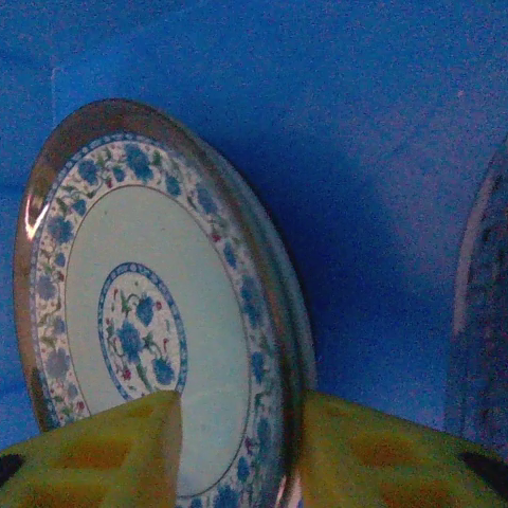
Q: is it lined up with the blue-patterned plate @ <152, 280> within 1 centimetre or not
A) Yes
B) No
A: B
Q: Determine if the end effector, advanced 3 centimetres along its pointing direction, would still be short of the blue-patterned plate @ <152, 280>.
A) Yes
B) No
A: A
